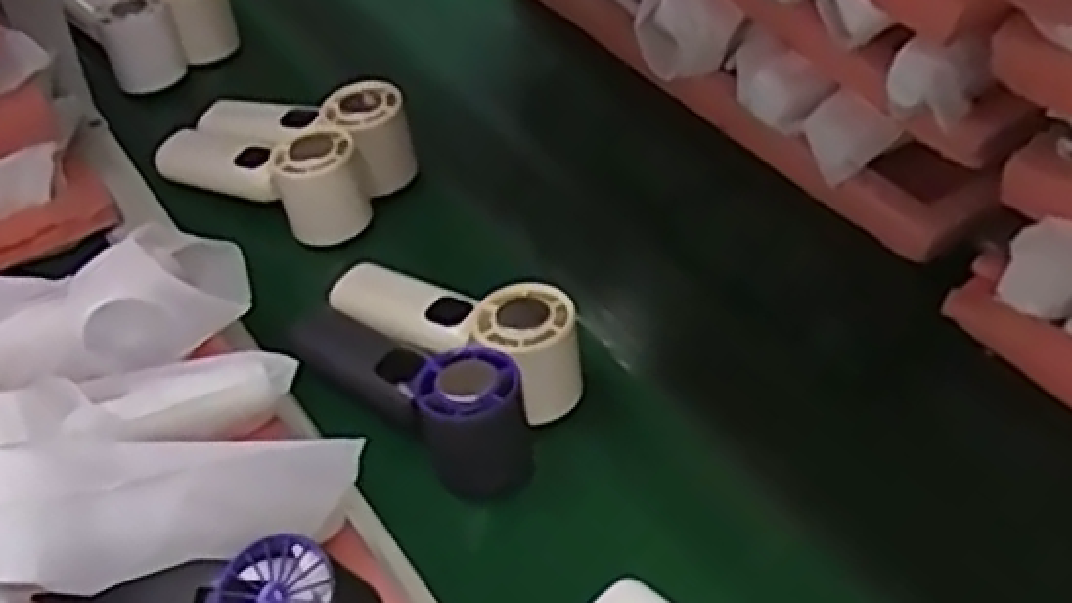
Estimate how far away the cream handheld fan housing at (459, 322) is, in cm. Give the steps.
Endpoints: (351, 267), (580, 401)
Physical size ≈ 14.7 cm
Apparent size = √((580 − 351)² + (401 − 267)²) = 265 px
Focal length ≈ 1090 px
Distance = focal length × physical size / apparent size = 1090 × 14.7 / 265 = 60.5 cm
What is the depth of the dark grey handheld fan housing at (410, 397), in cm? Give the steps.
Endpoints: (321, 306), (525, 484)
Physical size ≈ 14.3 cm
Apparent size = √((525 − 321)² + (484 − 306)²) = 271 px
Distance = focal length × physical size / apparent size = 1090 × 14.3 / 271 = 57.5 cm
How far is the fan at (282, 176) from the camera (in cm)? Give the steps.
Endpoints: (161, 176), (364, 176)
Physical size ≈ 13.2 cm
Apparent size = 364 − 161 = 203 px
Distance = focal length × physical size / apparent size = 1090 × 13.2 / 203 = 70.9 cm
